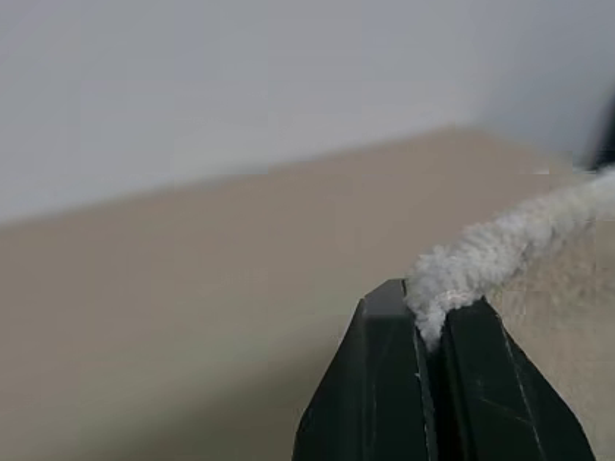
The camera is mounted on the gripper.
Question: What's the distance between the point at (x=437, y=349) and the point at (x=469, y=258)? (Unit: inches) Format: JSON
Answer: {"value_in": 0.7}

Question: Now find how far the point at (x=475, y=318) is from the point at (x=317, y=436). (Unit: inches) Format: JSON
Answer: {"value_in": 1.1}

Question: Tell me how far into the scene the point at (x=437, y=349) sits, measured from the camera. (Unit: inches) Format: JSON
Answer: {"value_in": 3.0}

